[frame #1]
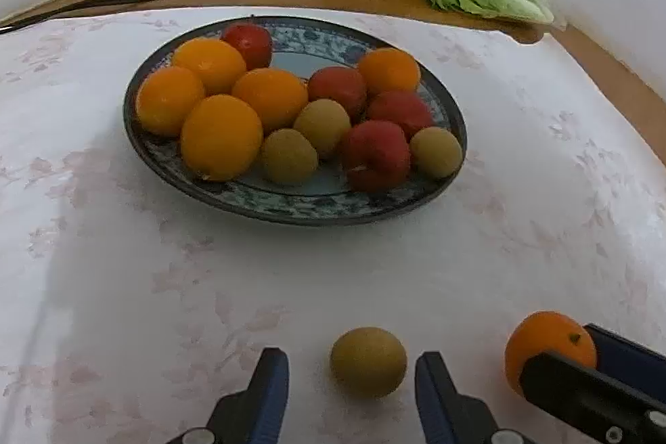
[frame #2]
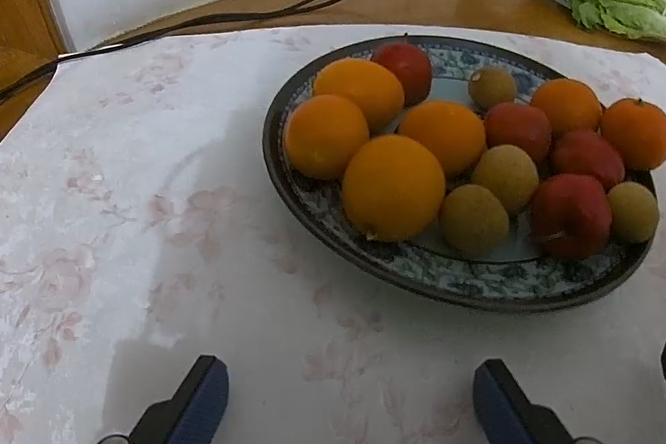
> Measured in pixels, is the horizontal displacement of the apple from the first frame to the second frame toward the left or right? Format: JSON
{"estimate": "right"}
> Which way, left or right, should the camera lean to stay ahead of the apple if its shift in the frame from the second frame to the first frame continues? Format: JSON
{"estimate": "left"}
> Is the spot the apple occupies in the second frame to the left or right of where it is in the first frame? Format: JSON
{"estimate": "right"}
